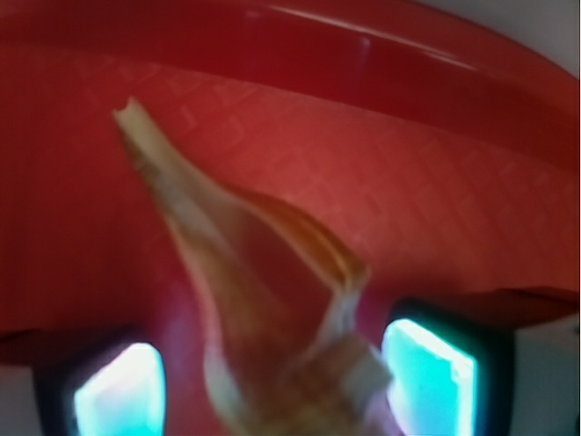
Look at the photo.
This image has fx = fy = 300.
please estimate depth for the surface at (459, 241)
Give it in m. 0.084 m
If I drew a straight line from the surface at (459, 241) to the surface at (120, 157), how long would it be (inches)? 3.8 in
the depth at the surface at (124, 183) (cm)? 7.7 cm
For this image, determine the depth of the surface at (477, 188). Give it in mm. 86 mm
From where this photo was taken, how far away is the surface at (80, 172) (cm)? 7.6 cm
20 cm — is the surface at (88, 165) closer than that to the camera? Yes
